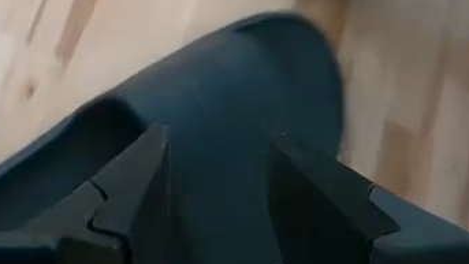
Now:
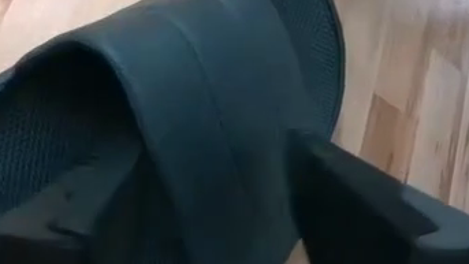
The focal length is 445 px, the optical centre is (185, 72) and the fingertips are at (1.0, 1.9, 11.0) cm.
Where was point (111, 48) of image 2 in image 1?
[139, 103]
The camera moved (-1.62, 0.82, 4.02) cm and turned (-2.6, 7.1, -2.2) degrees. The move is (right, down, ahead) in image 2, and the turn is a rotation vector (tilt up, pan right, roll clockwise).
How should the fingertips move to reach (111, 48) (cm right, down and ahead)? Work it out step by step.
Match in image 1: (139, 103)
Lens distortion: small
With the camera's turn undone = (139, 103) rotated by (2.6, -7.1, 2.2) degrees = (82, 80)
Shift in y = 80 - 48 = 32 px
Pixels from centre = 80 - 72 = 8 px
Depth = (focal length * move down - pixels from centre * move ahead) / shift = (445 * 0.82 - 8 * 4.02) / 32 = (364.9 - 32.16) / 32 = 332.74 / 32 = 10.4 cm
Right of the camera = (x - centre x) * depth / focal length = (111 - 185) * 10.4 / 445 = -1.7 cm
Down from the camera = (y - centre y) * depth / focal length = (48 - 72) * 10.4 / 445 = -0.6 cm
Offset = (right, down, depth) - fingertips = (-1.7, -0.6, 10.4) - (1.0, 1.9, 11.0) = (-2.7, -2.5, -0.6) cm
Between the fingers? no
